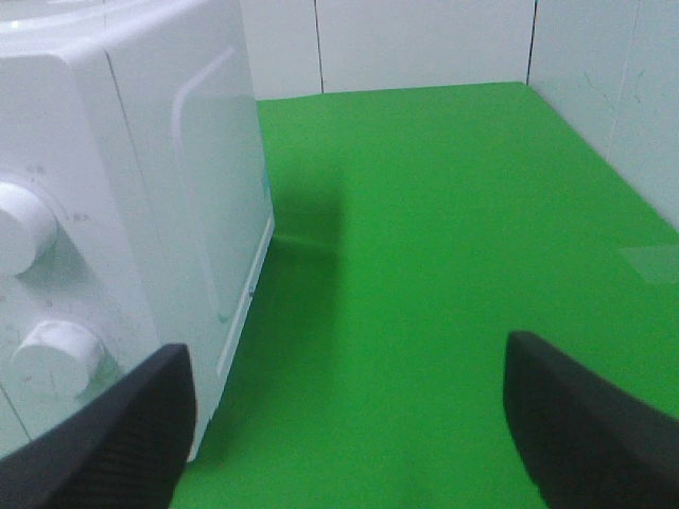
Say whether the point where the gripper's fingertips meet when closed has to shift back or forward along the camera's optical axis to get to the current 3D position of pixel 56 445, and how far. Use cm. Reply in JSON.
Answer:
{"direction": "back", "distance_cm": 4.6}

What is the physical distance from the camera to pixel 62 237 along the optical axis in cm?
23.5

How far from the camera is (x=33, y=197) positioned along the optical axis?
0.219m

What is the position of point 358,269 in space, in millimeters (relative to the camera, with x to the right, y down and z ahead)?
(16, 31, 482)

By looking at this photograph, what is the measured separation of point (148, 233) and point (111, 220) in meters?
0.024

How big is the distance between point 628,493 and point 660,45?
55.6 centimetres

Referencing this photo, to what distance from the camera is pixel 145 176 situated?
247 millimetres

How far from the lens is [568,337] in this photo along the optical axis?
0.385m

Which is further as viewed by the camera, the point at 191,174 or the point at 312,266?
the point at 312,266

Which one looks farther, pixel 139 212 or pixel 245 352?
pixel 245 352

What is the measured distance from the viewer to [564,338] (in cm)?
38.4

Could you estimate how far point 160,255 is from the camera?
266mm

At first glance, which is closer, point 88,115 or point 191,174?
point 88,115

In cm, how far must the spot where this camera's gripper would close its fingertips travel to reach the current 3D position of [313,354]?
28.4

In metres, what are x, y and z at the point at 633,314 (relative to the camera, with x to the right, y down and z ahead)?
(0.221, 0.059, 0.402)

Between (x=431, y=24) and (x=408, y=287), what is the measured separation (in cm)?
54.9

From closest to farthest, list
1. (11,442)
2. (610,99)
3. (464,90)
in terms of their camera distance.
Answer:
1. (11,442)
2. (610,99)
3. (464,90)

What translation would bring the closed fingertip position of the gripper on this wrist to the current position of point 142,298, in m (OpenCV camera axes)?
(-0.094, -0.002, 0.132)

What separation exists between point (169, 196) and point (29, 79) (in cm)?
8.5

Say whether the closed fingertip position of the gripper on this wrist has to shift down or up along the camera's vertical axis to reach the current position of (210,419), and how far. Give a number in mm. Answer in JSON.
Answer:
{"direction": "down", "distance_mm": 87}

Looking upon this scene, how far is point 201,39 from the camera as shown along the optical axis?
0.318 m

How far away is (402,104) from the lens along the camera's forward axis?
872mm

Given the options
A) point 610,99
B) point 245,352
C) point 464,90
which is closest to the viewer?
point 245,352

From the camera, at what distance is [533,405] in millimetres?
108

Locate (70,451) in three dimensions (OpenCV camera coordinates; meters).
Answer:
(-0.041, 0.033, 0.081)

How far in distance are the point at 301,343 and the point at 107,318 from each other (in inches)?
6.97

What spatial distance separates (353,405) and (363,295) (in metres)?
0.116
